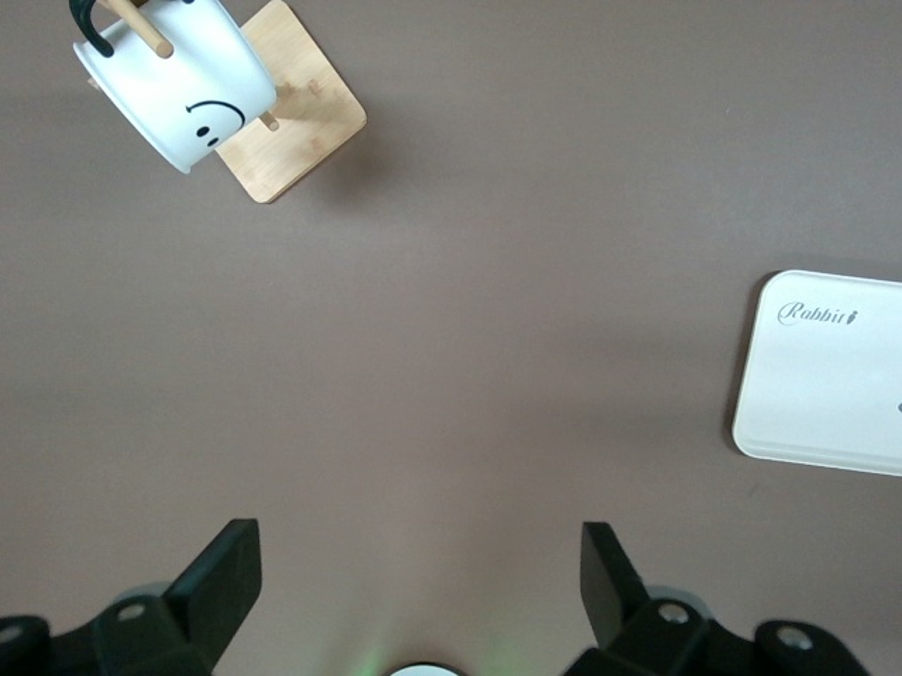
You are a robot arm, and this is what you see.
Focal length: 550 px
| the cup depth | 33.7 centimeters. |
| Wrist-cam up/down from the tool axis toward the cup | Up. |
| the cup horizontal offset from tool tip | 15.5 centimeters to the left. |
